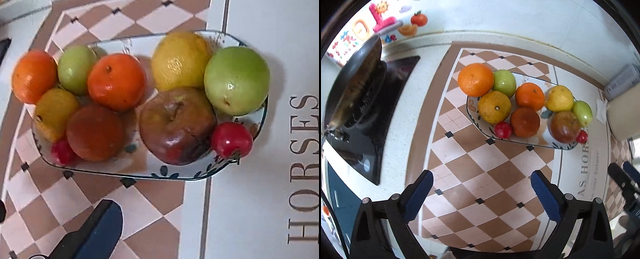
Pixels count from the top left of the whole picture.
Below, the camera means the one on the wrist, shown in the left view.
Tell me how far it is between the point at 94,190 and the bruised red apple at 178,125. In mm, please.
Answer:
Approximately 140 mm.
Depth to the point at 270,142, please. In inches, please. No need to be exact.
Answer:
Its depth is about 10 in.
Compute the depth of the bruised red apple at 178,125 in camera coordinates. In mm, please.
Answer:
217 mm from the camera.
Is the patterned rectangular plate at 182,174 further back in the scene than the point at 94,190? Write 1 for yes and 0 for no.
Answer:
0
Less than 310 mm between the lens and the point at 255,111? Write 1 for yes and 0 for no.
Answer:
1
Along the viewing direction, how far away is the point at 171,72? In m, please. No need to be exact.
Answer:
About 0.25 m.
